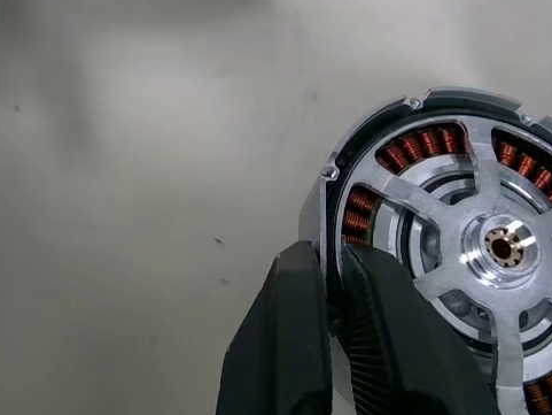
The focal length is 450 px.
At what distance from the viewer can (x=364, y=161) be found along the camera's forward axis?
0.354 feet

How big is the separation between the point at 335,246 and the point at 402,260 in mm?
17

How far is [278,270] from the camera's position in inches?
3.20

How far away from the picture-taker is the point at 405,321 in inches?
2.68

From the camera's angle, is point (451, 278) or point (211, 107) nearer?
point (451, 278)

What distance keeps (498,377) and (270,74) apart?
0.126 metres

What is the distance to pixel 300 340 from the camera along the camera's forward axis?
0.065 metres

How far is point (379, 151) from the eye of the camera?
0.112m

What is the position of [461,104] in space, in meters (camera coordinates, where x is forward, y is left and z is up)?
(0.117, -0.048, 0.027)

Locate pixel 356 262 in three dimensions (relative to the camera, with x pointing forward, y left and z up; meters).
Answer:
(0.083, -0.015, -0.010)

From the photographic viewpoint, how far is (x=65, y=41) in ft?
0.548

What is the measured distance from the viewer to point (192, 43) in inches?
6.82

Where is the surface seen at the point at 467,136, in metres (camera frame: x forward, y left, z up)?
(0.114, -0.048, 0.018)

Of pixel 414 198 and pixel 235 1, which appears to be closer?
pixel 414 198

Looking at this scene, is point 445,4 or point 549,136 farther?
point 445,4

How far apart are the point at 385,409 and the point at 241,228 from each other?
9.2 cm

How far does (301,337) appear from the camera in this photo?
6.6 cm

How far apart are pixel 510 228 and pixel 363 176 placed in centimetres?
3.6

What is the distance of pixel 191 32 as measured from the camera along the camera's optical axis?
175mm

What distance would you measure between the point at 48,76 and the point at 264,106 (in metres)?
0.078

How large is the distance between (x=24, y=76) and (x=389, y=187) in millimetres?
134
